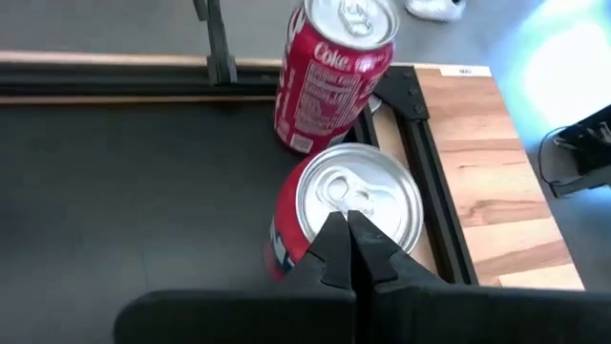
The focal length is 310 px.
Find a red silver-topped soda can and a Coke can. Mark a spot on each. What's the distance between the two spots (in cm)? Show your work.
Red silver-topped soda can: pixel (342, 30), depth ≈ 16.6 cm
Coke can: pixel (347, 180), depth ≈ 13.2 cm
Gap across the image ≈ 8.0 cm
Depth gap = 16.6 - 13.2 = 3.4 cm
Total distance = √(gap across the image² + depth gap²) = √(8.0² + 3.4²) = 8.7 cm
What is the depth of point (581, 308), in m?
0.03
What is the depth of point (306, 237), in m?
0.12
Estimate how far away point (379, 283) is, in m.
0.06
